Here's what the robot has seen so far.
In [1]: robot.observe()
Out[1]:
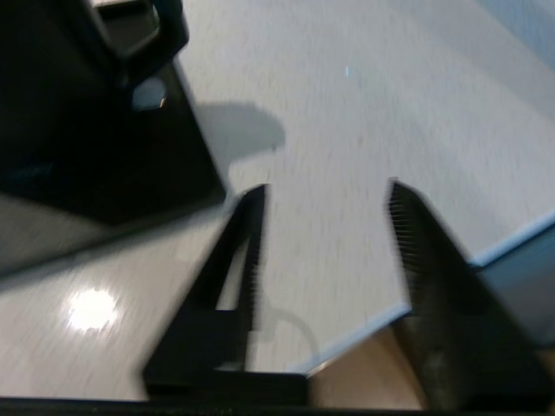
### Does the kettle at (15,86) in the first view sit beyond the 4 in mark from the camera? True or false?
true

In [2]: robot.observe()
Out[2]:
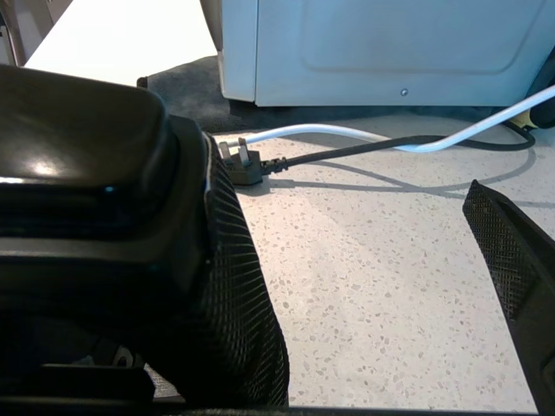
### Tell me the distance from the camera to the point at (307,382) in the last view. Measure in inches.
approx. 8.1 in

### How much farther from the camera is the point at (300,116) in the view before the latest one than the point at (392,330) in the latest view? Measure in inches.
3.8 in

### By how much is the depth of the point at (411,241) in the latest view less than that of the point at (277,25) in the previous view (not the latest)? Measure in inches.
3.8 in

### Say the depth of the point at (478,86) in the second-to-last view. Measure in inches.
approx. 14.1 in

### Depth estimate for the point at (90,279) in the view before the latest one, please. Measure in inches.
approx. 9.5 in

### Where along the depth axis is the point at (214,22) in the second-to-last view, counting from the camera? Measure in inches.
approx. 14.9 in

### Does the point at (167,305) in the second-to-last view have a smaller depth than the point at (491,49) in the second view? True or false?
true

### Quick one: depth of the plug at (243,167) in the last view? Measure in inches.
approx. 12.1 in

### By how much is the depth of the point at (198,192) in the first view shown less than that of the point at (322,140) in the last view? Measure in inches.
3.8 in

